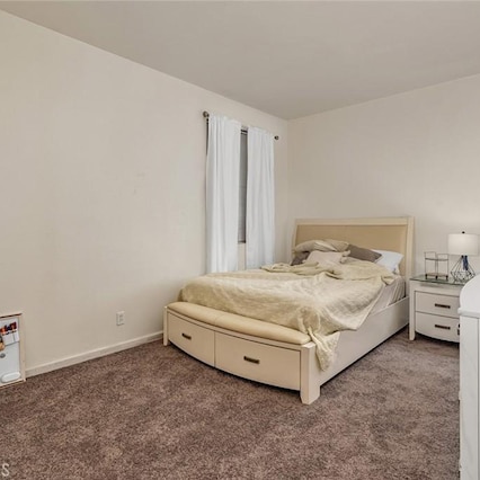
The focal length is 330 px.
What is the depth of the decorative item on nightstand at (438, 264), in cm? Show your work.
Edge pixels: (436, 251), (436, 280)
Actual size ≈ 29.2 cm
Size in the image = 280 − 251 = 29 px
Depth = focal length × actual size ÷ size in the image = 330 × 29.2 ÷ 29 = 332.3 cm
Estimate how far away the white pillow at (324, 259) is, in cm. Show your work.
Edge pixels: (306, 258), (341, 260)
Actual size ≈ 35.9 cm
Size in the image = √((341 − 306)² + (260 − 258)²) = 35 px
Depth = focal length × actual size ÷ size in the image = 330 × 35.9 ÷ 35 = 338.5 cm
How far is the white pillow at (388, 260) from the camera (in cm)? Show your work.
Edge pixels: (373, 250), (399, 273)
Actual size ≈ 35.5 cm
Size in the image = √((399 − 373)² + (273 − 250)²) = 35 px
Depth = focal length × actual size ÷ size in the image = 330 × 35.5 ÷ 35 = 334.7 cm
